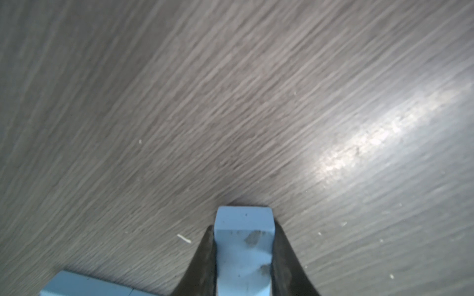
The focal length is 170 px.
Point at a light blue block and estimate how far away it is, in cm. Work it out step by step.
Pixel: (244, 225)
Edge pixels: (217, 251), (271, 251)
Span in the image = 271 - 217 = 54 px
Physical span ≈ 2.6 cm
Distance = focal length × physical span / span in the image = 170 × 2.6 / 54 = 8.2 cm
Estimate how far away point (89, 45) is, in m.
0.073
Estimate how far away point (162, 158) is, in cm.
8.7
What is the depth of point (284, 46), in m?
0.064
